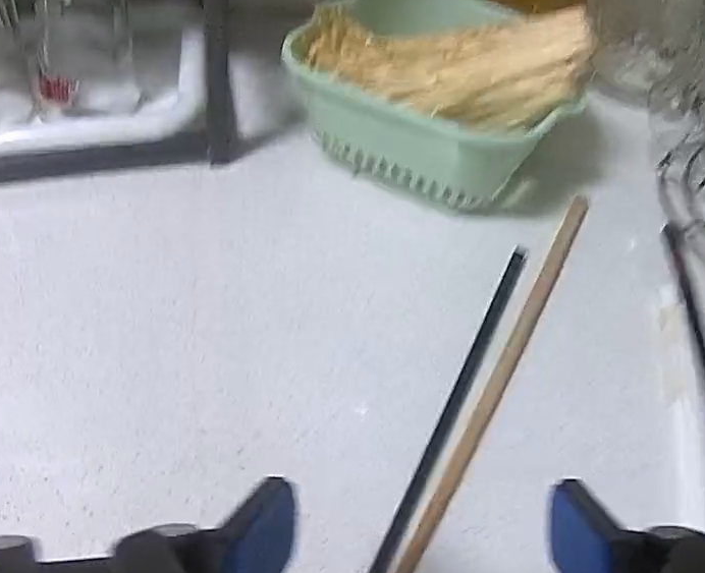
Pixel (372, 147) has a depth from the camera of 357 millimetres.
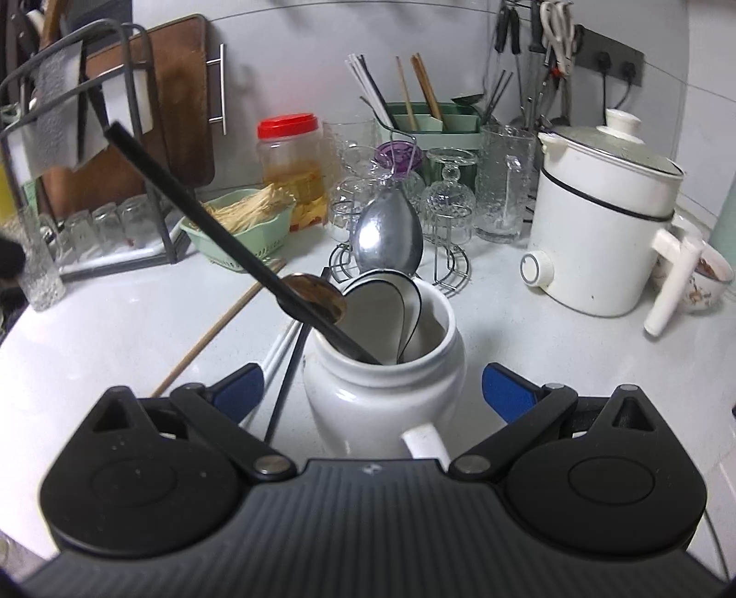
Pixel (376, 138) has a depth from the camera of 451 millimetres.
